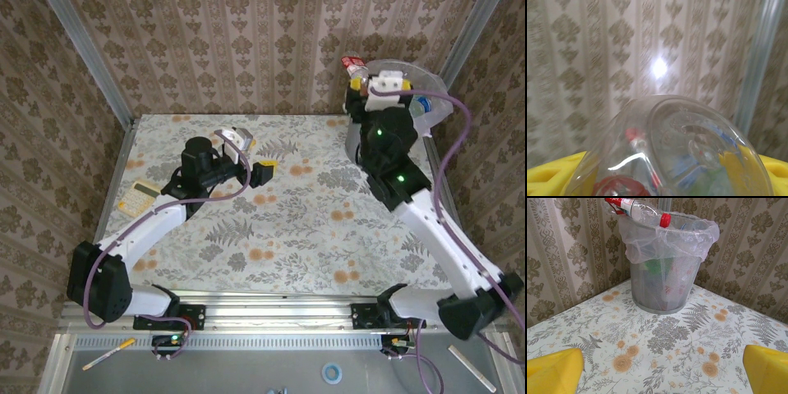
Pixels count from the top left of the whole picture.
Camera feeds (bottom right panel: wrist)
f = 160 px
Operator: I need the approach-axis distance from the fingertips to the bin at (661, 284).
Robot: ~36.5 centimeters
